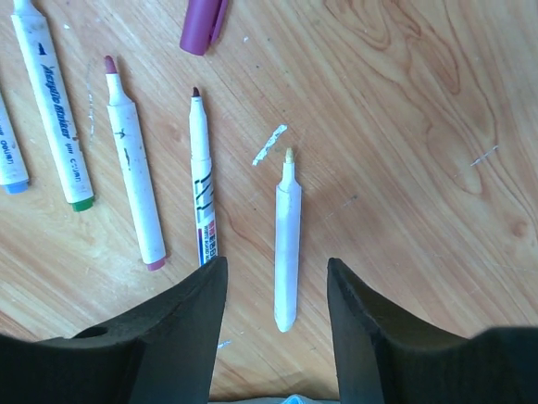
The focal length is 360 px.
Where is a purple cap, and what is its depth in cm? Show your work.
Position in the image: (205, 14)
Endpoints: (184, 21), (219, 29)
Span in pixels = √((219 − 184)² + (29 − 21)²) = 36 px
Actual span ≈ 1.4 cm
Distance from the camera = focal length × actual span / span in pixels = 360 × 1.4 / 36 = 14.0 cm
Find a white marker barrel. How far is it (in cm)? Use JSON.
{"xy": [13, 178], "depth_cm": 18.8}
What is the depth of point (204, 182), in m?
0.18
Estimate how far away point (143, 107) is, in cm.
17.4
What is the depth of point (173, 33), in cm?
15.8
